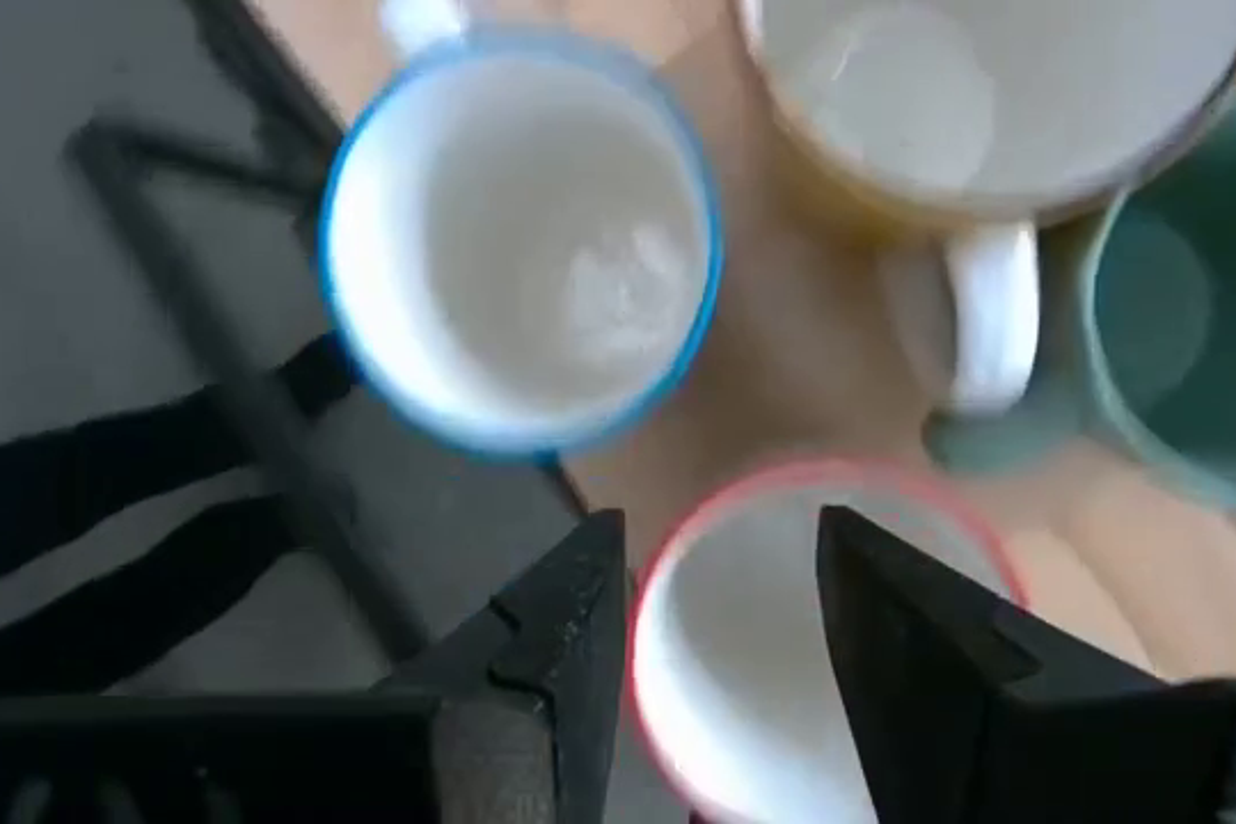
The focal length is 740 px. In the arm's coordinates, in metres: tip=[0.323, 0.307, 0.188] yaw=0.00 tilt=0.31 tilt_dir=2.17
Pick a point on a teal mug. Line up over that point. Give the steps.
Teal mug: pixel (1205, 362)
Spot straight below the gripper: (747, 481)
Gap right in the picture: about 0.146 m
Gap up in the picture: about 0.021 m
Picture right, in the arm's axes = (cos(yaw), sin(yaw)) = (cos(0.00), sin(0.00)) = (1.000, 0.000)
Picture up, in the arm's axes = (-sin(yaw), cos(yaw)) = (0.000, 1.000)
Move = gap right * picture right + gap up * picture up = 0.146 * (1.000, 0.000) + 0.021 * (0.000, 1.000) = (0.146, 0.021) m
Target = tip + move = (0.323, 0.307) + (0.146, 0.021) = (0.469, 0.328) m
Distance to move = sqrt(0.146^2 + 0.021^2) = 0.148 m
Already lined up (within 0.02 m)? 0.148 >= 0.02, so no
